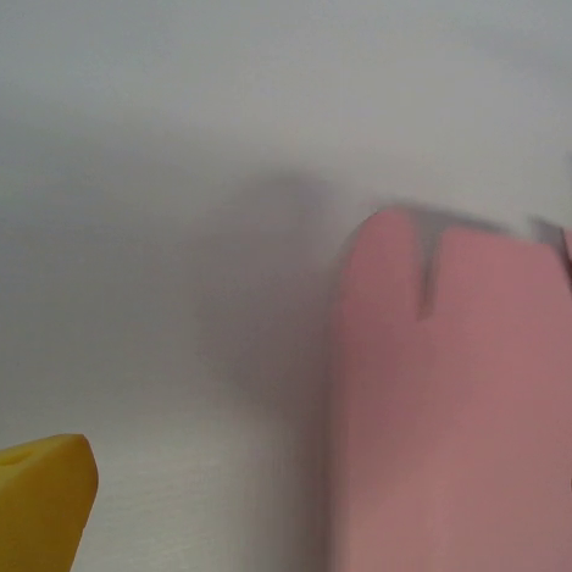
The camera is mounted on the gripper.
[request] What's the remaining forward stroke to the paper box near <484, 393>?
[reply] approx. 100 millimetres
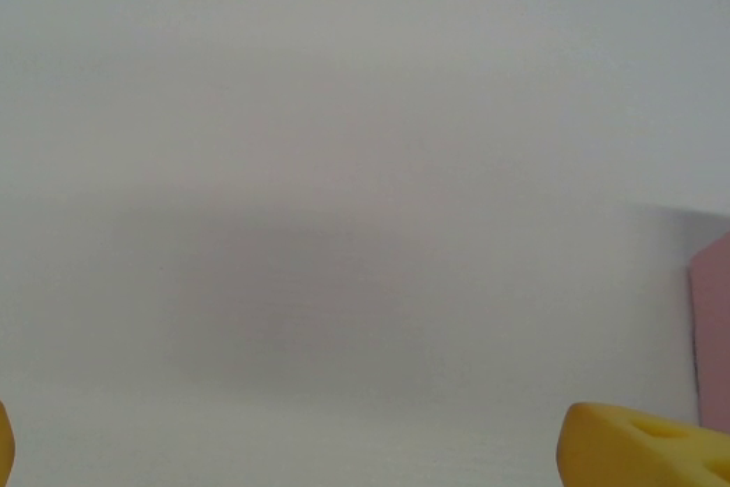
[request] What's the remaining forward stroke to the paper box near <716, 327>?
[reply] approx. 130 millimetres
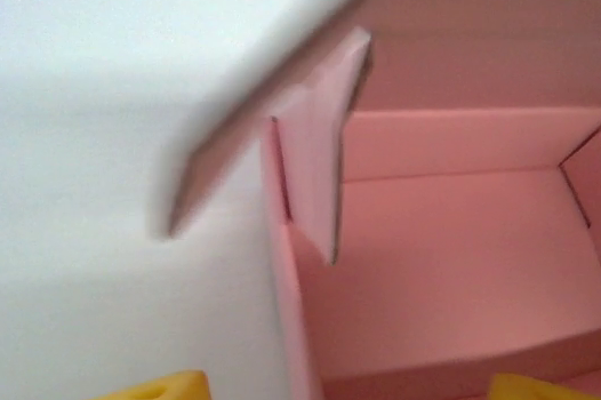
[request] What's the remaining forward stroke to the paper box near <469, 264>?
[reply] approx. 100 millimetres
